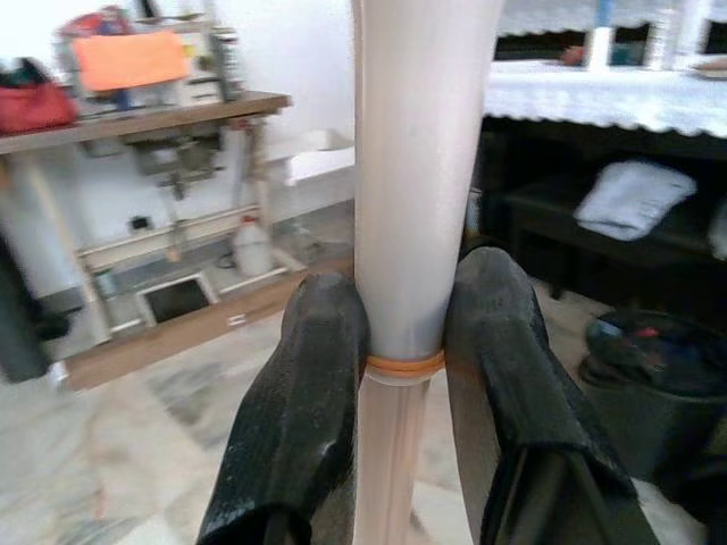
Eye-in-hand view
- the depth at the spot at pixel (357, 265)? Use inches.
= 3.8
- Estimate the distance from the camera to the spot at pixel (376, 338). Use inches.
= 3.7
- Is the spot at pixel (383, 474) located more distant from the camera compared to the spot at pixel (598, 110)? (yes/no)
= No.
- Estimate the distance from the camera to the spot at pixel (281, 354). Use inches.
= 3.0
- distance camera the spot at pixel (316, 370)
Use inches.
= 2.6
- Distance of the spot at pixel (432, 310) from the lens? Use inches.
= 3.6
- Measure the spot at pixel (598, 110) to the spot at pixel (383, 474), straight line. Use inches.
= 47.0
